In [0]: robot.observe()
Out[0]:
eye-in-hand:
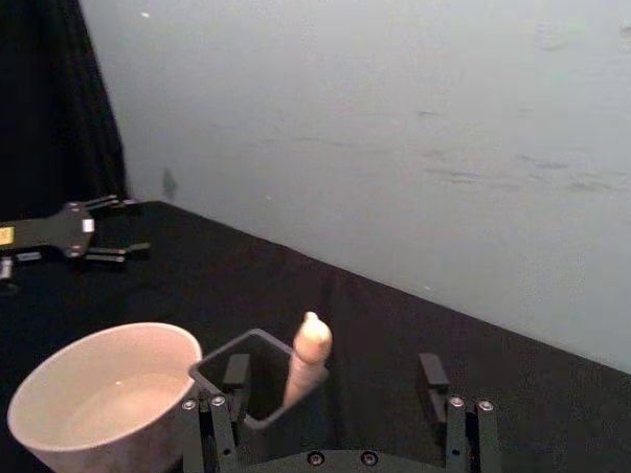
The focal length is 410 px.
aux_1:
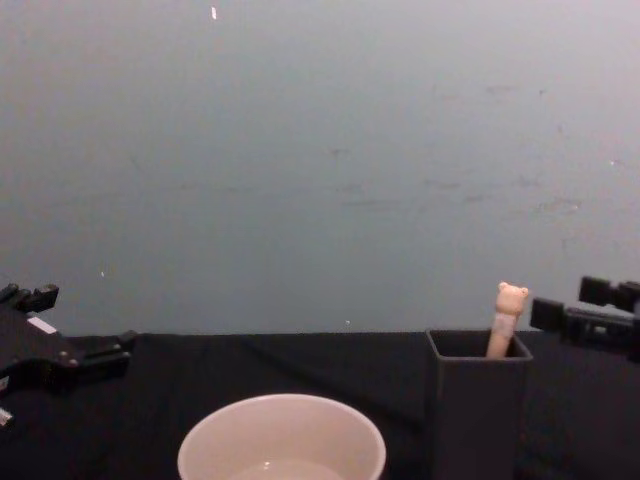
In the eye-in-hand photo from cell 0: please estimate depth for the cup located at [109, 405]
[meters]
0.345 m

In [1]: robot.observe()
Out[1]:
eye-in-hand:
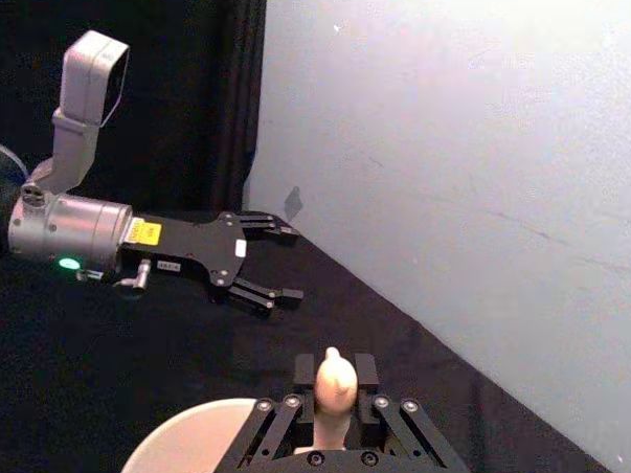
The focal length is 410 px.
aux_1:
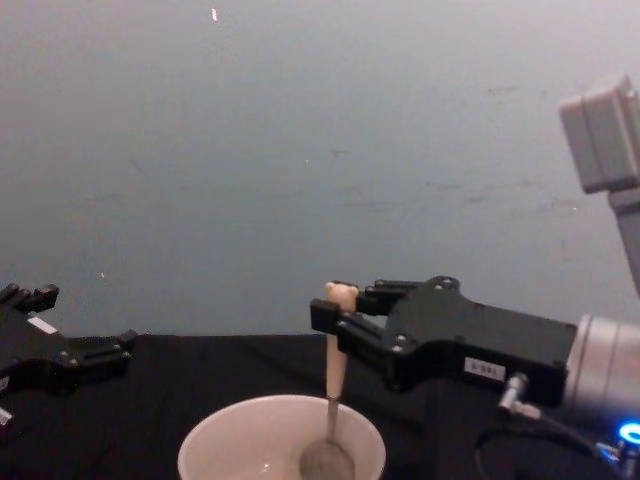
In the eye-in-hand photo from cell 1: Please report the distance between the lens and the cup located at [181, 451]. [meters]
0.252 m

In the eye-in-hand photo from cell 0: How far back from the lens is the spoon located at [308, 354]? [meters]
0.200 m

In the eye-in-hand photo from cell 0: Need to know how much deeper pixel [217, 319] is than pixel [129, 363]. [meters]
0.132 m

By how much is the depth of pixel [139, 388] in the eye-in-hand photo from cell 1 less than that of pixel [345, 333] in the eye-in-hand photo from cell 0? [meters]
0.093 m

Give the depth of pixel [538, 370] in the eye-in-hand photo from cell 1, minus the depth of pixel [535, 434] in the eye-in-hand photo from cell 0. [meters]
0.103 m

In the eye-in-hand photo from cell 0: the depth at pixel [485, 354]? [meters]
0.410 m

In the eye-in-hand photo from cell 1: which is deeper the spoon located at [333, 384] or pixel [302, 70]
pixel [302, 70]

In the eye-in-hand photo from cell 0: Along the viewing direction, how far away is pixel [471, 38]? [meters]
0.375 m

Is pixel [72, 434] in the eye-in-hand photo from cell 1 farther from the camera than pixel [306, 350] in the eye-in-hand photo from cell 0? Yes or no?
yes

